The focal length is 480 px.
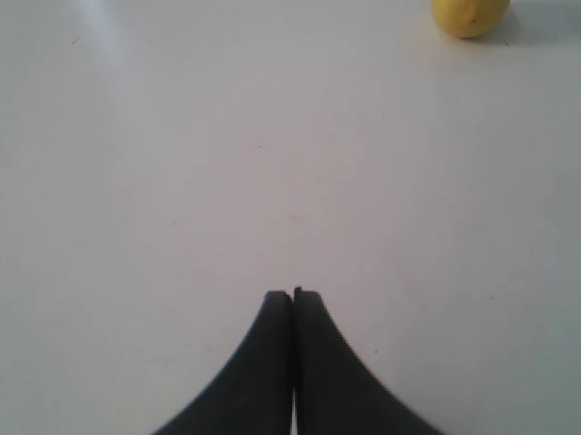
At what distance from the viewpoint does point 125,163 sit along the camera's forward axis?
12.51 inches

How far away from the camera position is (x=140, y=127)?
34.1 centimetres

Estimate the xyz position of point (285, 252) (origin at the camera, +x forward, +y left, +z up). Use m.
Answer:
(0.260, 0.003, -0.019)

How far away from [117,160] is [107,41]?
164mm

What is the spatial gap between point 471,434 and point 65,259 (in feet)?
0.722

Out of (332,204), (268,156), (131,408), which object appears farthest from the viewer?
(268,156)

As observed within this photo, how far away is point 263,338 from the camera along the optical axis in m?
0.093

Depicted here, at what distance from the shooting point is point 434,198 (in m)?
0.274

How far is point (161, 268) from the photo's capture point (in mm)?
261

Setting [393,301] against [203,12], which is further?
[203,12]

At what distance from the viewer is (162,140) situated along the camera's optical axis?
1.082 feet

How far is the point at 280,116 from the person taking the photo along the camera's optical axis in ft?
1.098

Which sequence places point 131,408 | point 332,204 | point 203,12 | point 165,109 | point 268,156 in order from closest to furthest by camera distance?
point 131,408, point 332,204, point 268,156, point 165,109, point 203,12

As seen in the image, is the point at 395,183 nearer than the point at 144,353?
No

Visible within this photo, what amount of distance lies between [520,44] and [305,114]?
173 millimetres

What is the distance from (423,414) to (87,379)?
5.88 inches

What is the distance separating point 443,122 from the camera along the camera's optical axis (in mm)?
314

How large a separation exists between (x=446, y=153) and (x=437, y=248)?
0.239 ft

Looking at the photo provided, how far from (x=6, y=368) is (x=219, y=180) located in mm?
147

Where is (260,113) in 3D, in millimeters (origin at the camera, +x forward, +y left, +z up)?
(339, 22, 74)

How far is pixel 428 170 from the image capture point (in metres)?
0.288

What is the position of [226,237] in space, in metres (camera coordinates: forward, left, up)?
(0.270, 0.036, -0.011)

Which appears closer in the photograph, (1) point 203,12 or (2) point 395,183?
(2) point 395,183
